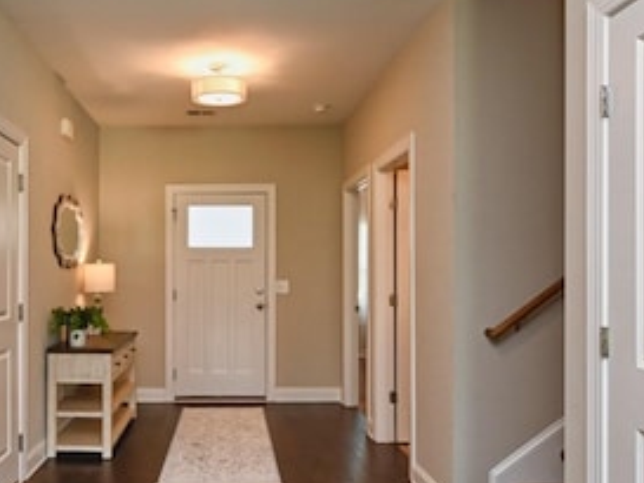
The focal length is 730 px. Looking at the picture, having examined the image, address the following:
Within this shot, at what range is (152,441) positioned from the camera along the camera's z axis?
5.04 meters

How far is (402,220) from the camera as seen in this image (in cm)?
528

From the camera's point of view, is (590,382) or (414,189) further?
(414,189)

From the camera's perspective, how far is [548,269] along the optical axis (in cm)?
371

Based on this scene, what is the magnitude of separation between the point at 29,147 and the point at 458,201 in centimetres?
246

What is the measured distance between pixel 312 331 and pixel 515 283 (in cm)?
339

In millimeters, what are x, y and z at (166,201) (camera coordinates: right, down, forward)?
(-1455, -367, 6658)

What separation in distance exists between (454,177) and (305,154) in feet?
11.1

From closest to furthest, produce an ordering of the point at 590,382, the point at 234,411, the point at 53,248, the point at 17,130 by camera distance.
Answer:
1. the point at 590,382
2. the point at 17,130
3. the point at 53,248
4. the point at 234,411

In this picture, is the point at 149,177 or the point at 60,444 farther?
the point at 149,177

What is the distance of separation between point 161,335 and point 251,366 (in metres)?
0.89

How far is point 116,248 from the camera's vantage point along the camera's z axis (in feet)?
21.7

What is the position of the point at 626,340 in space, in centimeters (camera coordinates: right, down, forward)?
(82, 28, 213)

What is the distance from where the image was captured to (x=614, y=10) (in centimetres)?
223

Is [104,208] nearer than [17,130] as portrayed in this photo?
No

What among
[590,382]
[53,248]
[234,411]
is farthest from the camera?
[234,411]

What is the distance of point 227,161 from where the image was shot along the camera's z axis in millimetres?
6774

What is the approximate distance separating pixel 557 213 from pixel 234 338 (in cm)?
374

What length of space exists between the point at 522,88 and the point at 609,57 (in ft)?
4.72

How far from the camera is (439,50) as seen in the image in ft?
12.6

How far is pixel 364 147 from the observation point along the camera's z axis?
5.76 m

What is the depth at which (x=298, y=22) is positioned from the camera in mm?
3986

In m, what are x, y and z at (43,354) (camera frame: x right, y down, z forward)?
(-1.77, 0.72, 4.43)
